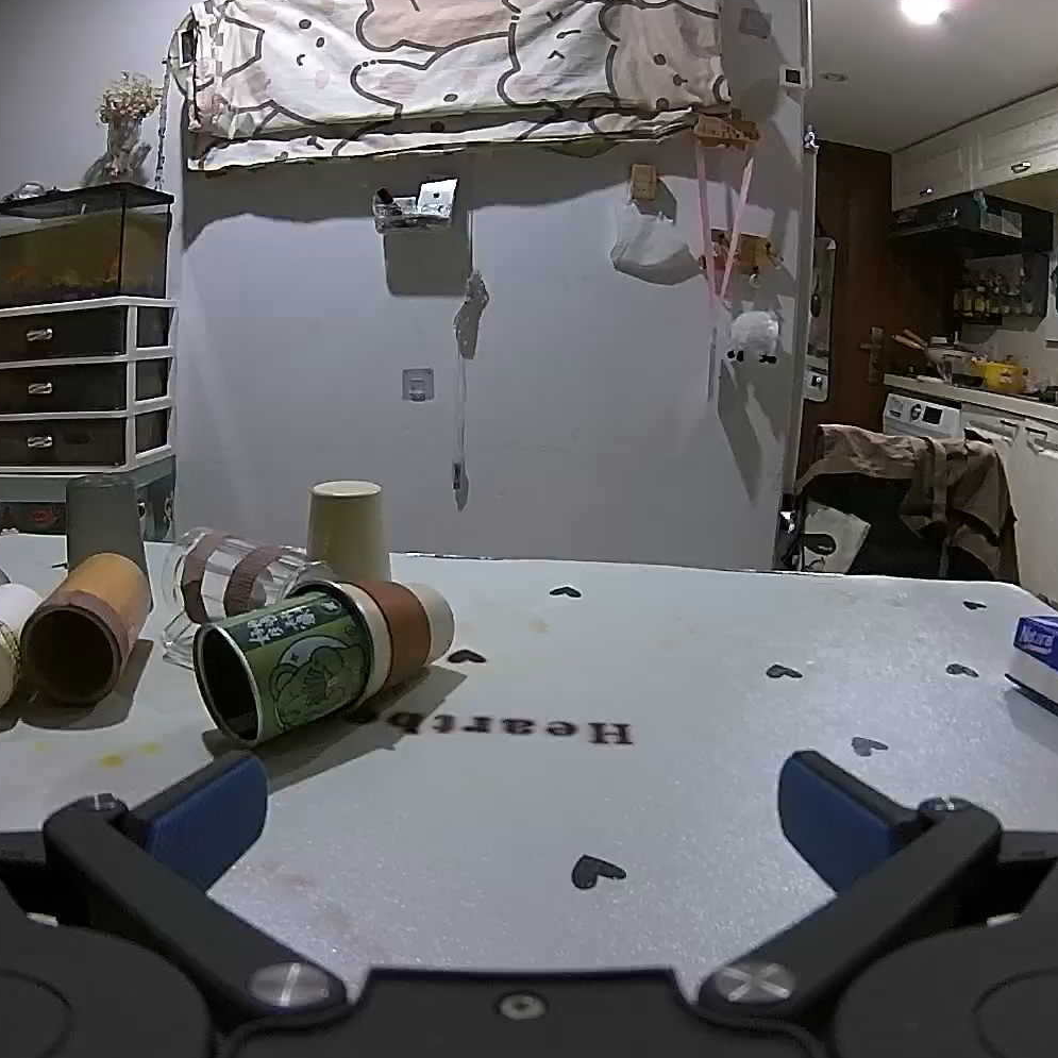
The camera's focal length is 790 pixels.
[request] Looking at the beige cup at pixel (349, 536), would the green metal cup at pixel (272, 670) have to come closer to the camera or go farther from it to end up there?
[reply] farther
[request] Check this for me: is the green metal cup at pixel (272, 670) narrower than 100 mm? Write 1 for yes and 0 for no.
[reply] 1
